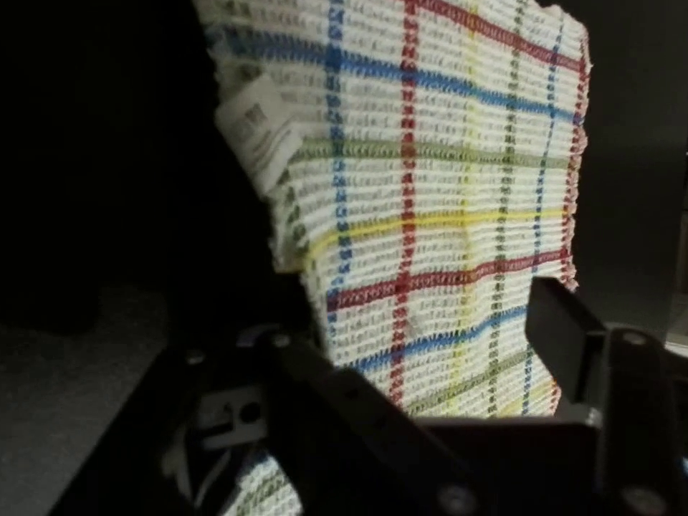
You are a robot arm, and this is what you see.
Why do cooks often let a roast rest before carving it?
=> So it keeps more of its juices.
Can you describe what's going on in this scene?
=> A textured white cloth with red, blue, green and yellow stripes fills much of the view, with a small tag on its left edge. Black mechanical gripper parts appear along the bottom, in front of the cloth. The surroundings are very dark, with a dull grey surface at the lower left.
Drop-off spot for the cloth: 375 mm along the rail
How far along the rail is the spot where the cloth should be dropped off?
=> The cloth should be dropped off at 375 mm along the rail.
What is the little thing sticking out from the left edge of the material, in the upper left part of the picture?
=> It is a small white tag with faint printing on it.
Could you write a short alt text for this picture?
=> A white woven cloth with colorful crossing stripes hangs against a dark background, with black gripper parts in front.
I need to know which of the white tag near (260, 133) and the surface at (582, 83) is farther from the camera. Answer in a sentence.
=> Of the white tag near (260, 133) and the surface at (582, 83), the one sitting further away is the surface at (582, 83).
